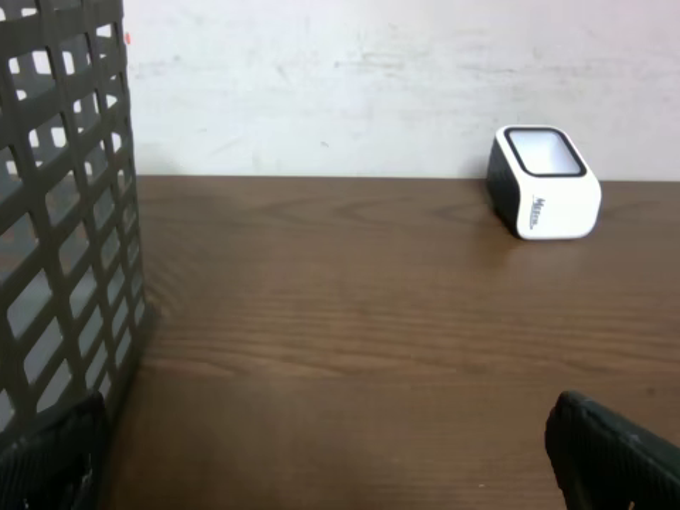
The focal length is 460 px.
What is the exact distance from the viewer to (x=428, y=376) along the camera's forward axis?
32.0 centimetres

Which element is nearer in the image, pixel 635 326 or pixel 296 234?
pixel 635 326

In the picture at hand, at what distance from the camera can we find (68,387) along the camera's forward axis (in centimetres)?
19.1

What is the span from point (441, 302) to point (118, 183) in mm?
264

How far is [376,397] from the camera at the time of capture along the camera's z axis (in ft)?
0.987

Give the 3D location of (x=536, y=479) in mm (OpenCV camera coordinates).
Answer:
(110, 126, 259)

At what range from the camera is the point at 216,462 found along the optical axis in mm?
254

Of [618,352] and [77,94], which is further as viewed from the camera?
[618,352]

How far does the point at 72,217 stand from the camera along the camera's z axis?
0.187 m

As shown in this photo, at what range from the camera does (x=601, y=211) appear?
55.7 centimetres

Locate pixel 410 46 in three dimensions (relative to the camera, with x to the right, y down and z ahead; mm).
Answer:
(82, -245, 540)

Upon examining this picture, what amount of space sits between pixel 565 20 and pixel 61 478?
2.094ft

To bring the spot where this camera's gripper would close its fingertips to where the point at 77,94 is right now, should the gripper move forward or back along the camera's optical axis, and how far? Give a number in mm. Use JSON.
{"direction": "forward", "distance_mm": 91}

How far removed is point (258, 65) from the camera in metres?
0.537

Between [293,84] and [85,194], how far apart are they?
400 mm

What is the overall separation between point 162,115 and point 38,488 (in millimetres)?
554

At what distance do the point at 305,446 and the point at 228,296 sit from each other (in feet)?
0.510

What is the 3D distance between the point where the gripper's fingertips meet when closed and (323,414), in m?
0.203

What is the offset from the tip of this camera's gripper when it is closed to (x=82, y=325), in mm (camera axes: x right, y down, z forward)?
(-112, -2, 108)

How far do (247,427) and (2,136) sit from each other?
0.203 metres

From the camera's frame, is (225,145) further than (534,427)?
Yes

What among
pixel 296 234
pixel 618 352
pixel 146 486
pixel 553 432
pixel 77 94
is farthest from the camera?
pixel 296 234

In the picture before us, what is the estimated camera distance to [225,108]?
561 millimetres

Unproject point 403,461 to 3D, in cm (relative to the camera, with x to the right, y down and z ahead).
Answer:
(3.6, 11.8, 26.3)

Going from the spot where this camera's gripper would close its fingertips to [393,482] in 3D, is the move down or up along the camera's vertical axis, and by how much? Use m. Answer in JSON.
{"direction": "down", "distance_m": 0.091}

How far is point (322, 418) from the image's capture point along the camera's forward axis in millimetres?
284

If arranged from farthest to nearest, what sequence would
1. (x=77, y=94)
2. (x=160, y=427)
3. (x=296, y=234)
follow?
(x=296, y=234), (x=160, y=427), (x=77, y=94)
